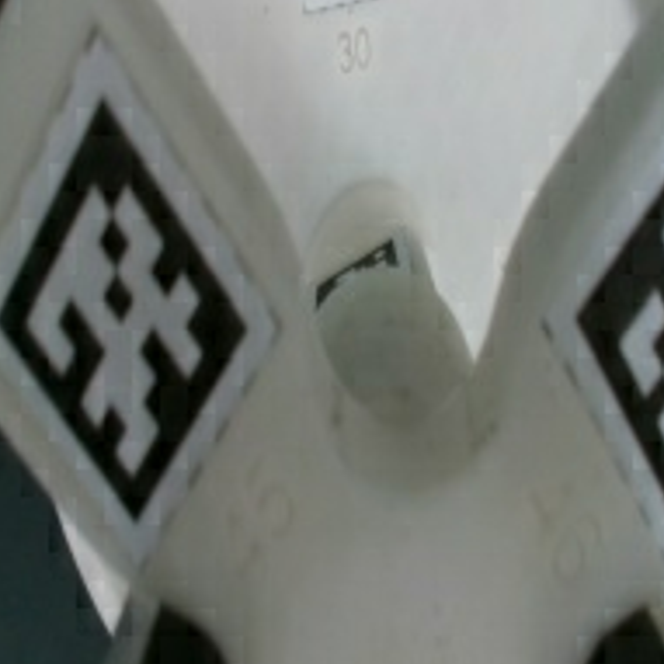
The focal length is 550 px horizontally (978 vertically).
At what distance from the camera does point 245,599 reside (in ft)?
0.222

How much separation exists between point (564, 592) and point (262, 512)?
0.122 ft

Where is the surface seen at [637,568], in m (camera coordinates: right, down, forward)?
(0.037, 0.016, 0.065)

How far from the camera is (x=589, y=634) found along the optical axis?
67 mm

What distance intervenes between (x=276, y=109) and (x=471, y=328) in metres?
0.070

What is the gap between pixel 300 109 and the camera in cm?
15.9

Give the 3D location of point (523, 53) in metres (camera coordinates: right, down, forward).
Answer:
(0.054, -0.045, 0.154)

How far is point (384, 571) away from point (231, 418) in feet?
0.069

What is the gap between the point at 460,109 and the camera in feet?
0.514

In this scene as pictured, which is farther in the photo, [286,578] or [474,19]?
[474,19]

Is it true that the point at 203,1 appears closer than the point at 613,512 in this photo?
No

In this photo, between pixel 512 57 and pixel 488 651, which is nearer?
pixel 488 651

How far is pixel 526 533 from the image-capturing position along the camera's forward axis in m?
0.065

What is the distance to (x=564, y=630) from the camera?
0.067 meters

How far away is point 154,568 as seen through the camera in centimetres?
6.7

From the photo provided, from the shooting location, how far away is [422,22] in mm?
153

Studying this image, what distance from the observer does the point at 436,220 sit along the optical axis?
0.535 feet

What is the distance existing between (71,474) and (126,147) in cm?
2.3

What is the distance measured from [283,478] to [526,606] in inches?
1.23

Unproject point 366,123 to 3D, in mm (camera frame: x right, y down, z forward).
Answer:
(10, -34, 159)

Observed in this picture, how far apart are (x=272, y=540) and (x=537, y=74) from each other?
0.123 m
